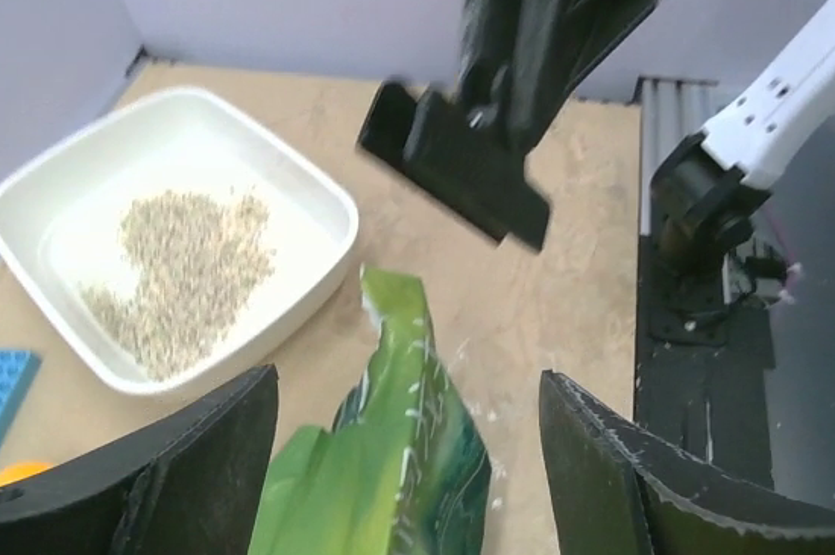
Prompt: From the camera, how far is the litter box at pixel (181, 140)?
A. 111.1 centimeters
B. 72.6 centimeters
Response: B

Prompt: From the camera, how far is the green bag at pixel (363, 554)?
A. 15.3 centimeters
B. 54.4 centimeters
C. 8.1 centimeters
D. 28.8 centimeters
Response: D

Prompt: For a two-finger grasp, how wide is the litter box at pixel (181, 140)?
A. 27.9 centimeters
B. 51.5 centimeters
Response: A

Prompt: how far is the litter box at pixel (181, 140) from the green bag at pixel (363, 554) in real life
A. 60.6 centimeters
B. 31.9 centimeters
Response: A

